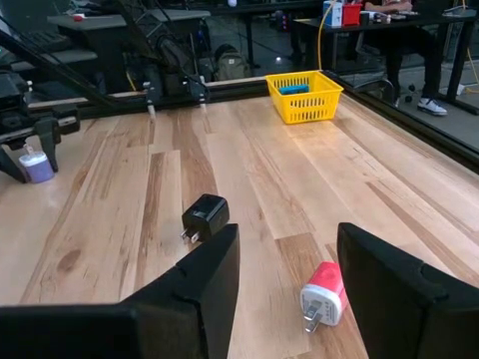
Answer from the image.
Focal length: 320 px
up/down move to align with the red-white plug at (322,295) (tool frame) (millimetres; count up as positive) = -95
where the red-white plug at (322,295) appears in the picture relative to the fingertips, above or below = below
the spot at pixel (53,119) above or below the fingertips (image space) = above
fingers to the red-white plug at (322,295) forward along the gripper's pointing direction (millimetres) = 83
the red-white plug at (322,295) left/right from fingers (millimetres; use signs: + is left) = -31
